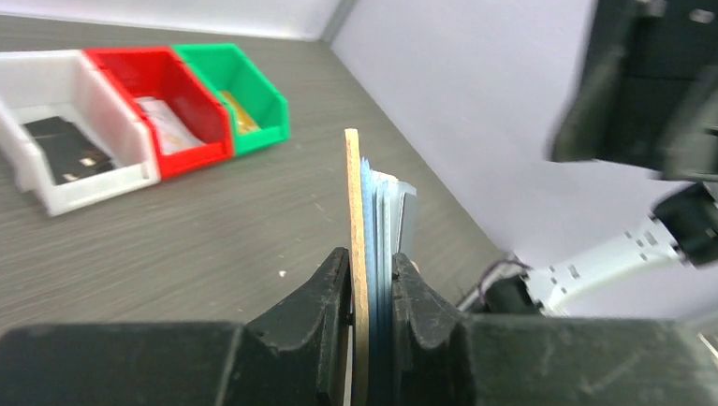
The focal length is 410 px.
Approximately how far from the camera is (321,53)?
1.008m

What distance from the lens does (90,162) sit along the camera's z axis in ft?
1.626

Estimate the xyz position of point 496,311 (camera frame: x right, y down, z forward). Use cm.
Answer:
(20.5, 16.2, 59.0)

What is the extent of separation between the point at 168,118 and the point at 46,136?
0.157 meters

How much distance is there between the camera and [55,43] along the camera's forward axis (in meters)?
0.597

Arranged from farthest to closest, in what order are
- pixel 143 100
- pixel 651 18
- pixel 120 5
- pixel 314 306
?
pixel 120 5, pixel 143 100, pixel 651 18, pixel 314 306

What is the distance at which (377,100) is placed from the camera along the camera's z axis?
102.9 centimetres

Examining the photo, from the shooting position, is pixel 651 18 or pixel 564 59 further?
pixel 564 59

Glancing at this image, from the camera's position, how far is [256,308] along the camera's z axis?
19.94 inches

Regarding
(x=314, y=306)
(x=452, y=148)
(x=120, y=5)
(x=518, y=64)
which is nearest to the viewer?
(x=314, y=306)

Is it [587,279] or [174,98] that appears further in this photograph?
[174,98]

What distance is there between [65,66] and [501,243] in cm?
83.7

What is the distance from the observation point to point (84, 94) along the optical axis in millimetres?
511

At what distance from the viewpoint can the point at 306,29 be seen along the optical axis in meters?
1.013

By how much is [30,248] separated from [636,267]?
0.696 m

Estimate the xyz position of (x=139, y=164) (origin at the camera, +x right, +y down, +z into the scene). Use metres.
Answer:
(-0.261, -0.046, 0.491)

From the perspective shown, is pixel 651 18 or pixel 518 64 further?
pixel 518 64

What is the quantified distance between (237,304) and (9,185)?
27.2cm

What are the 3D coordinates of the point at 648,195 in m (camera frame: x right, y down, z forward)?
(0.531, -0.013, 0.717)

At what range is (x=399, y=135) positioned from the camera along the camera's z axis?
38.44 inches

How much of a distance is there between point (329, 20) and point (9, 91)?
29.07 inches

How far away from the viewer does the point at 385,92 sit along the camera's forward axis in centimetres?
101.1

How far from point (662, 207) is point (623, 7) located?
406 mm
